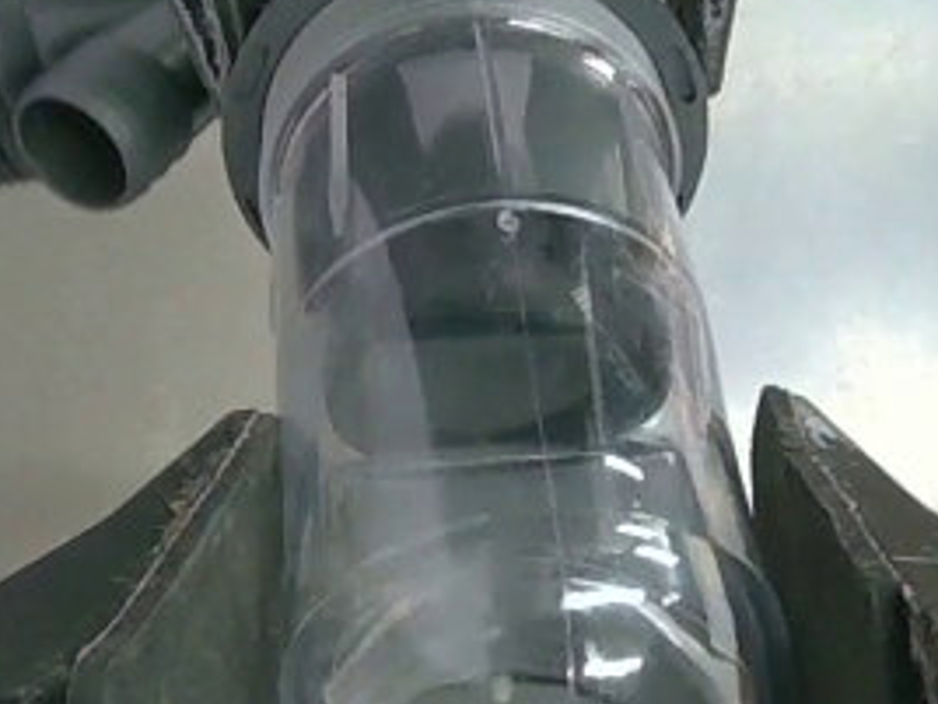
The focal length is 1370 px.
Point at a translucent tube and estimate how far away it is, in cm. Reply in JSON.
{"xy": [537, 695], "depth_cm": 10.6}
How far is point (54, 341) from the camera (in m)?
0.392
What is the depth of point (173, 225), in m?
0.425
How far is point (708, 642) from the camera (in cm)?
11.4
